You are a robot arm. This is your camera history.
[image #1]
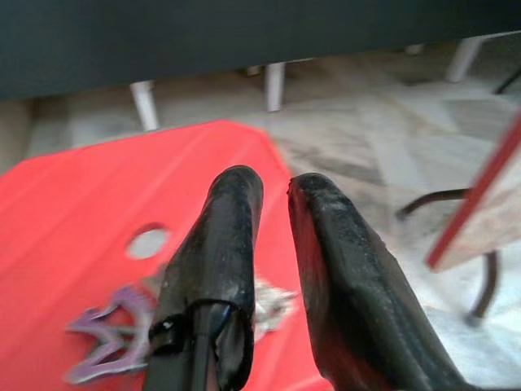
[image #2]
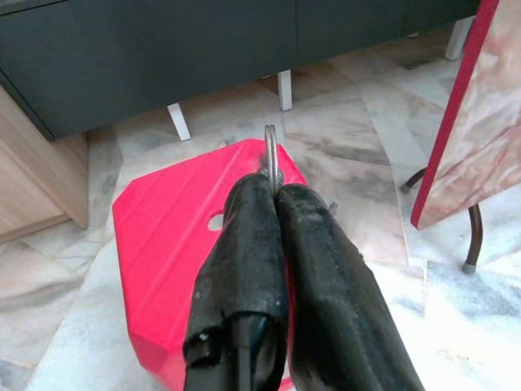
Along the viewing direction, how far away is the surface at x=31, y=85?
Somewhere near 83.6cm.
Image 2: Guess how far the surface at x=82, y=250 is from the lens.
The surface at x=82, y=250 sits about 96.5cm away.
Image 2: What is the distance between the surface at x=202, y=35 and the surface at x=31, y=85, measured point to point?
Straight line: 45.5cm.
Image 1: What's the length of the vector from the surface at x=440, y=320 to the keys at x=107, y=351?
The distance is about 68.1cm.
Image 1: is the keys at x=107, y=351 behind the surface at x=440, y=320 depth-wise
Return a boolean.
False
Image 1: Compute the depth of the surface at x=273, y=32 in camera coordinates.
Roughly 83.7cm.
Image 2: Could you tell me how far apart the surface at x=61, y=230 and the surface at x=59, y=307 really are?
About 26.0cm apart.
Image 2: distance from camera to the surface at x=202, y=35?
It's roughly 88.2cm from the lens.
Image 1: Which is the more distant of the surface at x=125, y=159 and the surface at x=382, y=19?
The surface at x=382, y=19, it's more distant.
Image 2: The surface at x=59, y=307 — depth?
Approximately 86.2cm.
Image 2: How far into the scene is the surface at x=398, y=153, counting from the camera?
Its depth is about 106.3cm.
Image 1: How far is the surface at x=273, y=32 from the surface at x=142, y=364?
Just about 83.3cm.
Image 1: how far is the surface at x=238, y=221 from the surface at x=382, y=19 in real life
I'd say 100.3cm.
